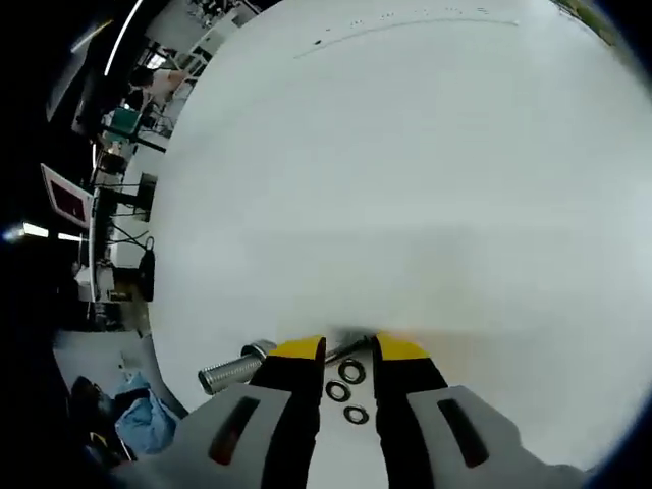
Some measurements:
**Let me know the depth of the spot at pixel (413, 110).
a. 281 mm b. 132 mm**
b.

**At what distance from the camera does the spot at pixel (360, 141) appear?
a. 251 mm b. 147 mm**
b.

**In terms of distance from the camera, does the spot at pixel (260, 71) exceed the spot at pixel (296, 98)?
a. Yes b. No**
a.

**For this image, determine the depth of the spot at pixel (385, 254).
a. 131 mm b. 33 mm c. 65 mm**
a.

**what is distance of the spot at pixel (193, 321) to the camera
a. 222 mm b. 129 mm**
a.

**How far is the spot at pixel (265, 316) from where the picture was taken?
a. 111 mm b. 248 mm c. 166 mm**
c.

**In three-dimensional space, how far apart are the spot at pixel (193, 321) and the spot at pixel (265, 316)?
a. 101 mm b. 153 mm**
b.

